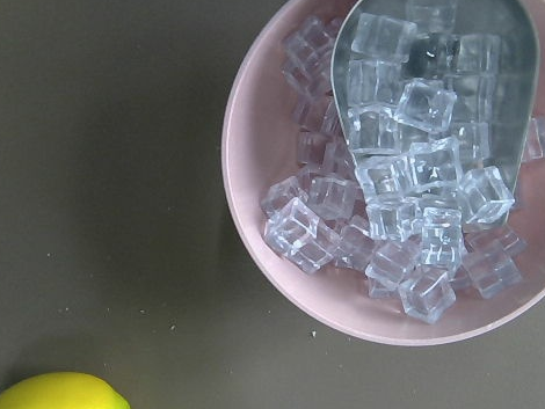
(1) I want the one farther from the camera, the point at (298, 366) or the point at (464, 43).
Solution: The point at (298, 366)
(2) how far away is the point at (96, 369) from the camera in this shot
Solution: About 379 mm
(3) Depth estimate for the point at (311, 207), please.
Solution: About 311 mm
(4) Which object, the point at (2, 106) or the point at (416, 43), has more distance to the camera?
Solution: The point at (2, 106)
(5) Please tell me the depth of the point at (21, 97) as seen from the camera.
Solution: About 364 mm
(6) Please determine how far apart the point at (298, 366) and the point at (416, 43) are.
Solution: About 231 mm
